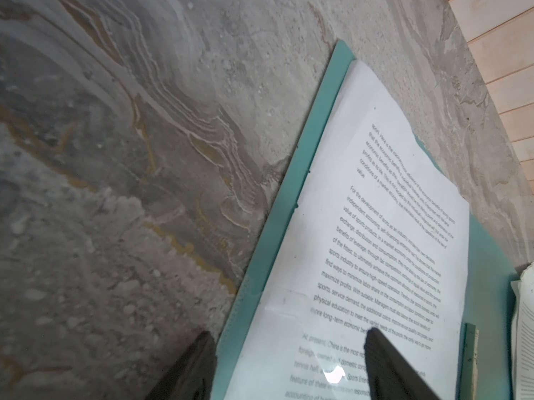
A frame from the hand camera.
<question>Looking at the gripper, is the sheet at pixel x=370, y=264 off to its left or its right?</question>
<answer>The answer is right.</answer>
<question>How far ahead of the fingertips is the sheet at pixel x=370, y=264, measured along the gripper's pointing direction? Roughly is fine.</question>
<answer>7 centimeters more.</answer>
